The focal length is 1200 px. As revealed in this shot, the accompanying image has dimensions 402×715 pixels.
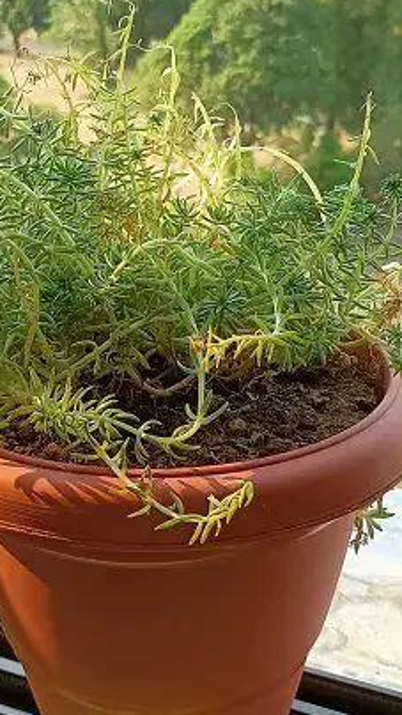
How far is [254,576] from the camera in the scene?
2.10 ft

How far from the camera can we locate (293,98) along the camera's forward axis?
2.68 feet

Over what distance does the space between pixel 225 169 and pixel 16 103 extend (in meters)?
0.13

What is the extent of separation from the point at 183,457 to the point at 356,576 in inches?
14.8

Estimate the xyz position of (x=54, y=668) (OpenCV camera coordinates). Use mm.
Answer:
(-86, 183, 699)

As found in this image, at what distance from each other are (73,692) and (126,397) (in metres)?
0.18

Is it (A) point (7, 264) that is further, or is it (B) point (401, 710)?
(B) point (401, 710)

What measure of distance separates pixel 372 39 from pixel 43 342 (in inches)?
12.6

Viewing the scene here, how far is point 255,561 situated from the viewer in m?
0.63

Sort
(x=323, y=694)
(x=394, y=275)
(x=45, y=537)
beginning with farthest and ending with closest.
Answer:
(x=323, y=694) > (x=394, y=275) > (x=45, y=537)

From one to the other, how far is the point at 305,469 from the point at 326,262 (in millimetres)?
128

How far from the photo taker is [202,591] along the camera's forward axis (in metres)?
0.63

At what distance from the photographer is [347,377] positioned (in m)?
0.71

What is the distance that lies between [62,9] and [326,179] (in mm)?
244

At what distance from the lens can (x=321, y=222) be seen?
687 mm

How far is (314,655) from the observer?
920mm

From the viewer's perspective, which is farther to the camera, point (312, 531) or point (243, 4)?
point (243, 4)

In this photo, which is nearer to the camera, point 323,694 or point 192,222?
point 192,222

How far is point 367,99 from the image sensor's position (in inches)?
30.4

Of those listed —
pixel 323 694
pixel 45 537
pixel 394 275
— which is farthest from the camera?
pixel 323 694

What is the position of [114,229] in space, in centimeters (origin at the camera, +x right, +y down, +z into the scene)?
(-5, -7, 69)

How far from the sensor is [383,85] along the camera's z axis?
31.4 inches

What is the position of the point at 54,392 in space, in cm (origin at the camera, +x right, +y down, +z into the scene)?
(-8, 2, 64)
